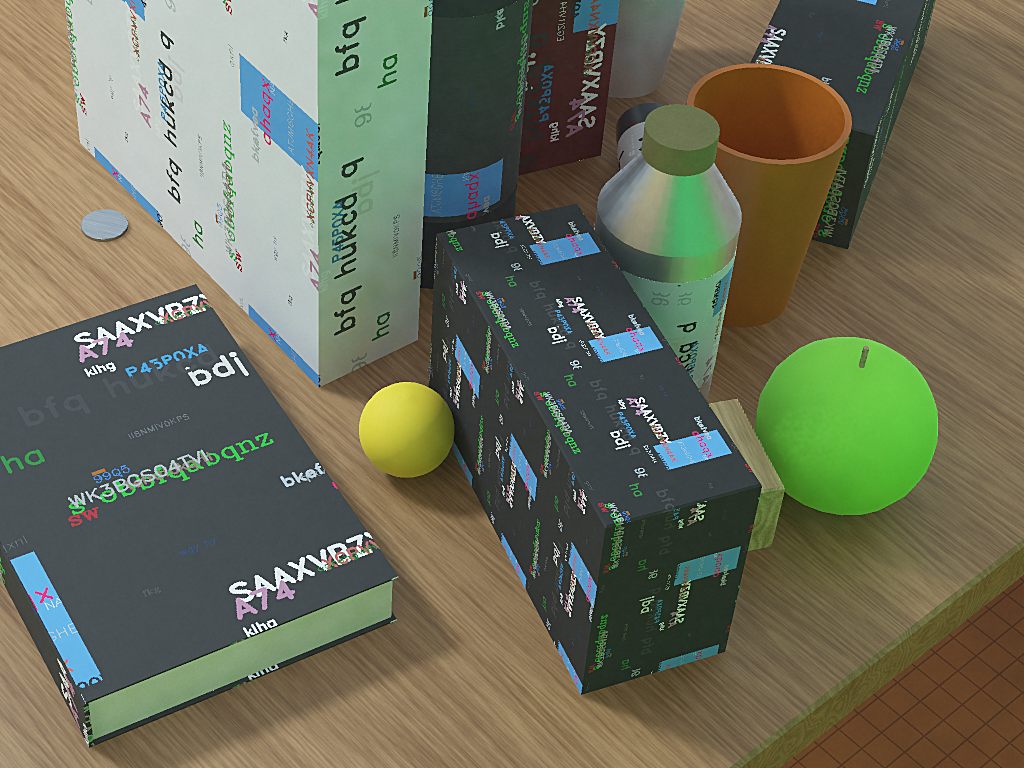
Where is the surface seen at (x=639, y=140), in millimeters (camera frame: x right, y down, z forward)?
(61, -117, 974)

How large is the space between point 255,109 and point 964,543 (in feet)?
1.128

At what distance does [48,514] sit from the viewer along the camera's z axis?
0.787 metres

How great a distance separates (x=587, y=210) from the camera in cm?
98.3

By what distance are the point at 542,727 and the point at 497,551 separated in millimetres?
88

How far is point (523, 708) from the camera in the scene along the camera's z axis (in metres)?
0.769

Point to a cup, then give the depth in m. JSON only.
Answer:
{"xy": [772, 188], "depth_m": 0.860}

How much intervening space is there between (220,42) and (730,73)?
0.748 ft

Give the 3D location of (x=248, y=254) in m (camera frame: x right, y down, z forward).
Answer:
(-0.115, -0.057, 0.886)

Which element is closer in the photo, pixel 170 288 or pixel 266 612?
pixel 266 612

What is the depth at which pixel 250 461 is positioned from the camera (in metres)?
0.814

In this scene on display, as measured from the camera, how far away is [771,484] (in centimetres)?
81.0

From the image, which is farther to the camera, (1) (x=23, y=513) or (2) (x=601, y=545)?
(1) (x=23, y=513)

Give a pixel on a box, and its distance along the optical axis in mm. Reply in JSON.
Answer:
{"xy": [589, 447], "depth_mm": 733}

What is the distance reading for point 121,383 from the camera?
84.0 centimetres

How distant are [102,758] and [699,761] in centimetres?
22.1

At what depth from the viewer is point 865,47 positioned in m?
0.973

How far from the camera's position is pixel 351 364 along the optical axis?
2.915ft

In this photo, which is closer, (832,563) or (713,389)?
(832,563)
